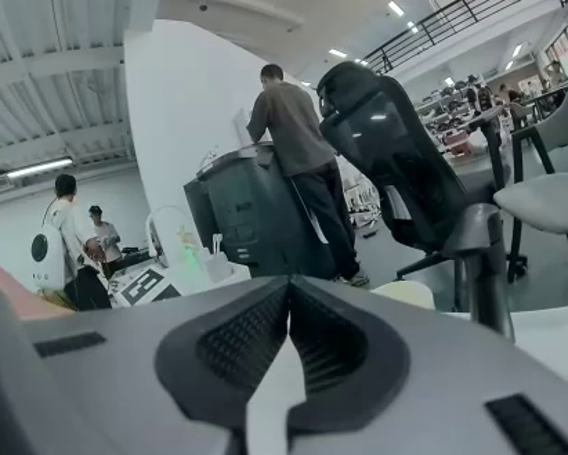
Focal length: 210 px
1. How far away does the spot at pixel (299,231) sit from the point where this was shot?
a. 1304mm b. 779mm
a
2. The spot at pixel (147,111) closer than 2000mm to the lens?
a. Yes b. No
a
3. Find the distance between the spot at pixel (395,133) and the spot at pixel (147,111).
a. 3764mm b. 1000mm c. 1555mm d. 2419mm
c
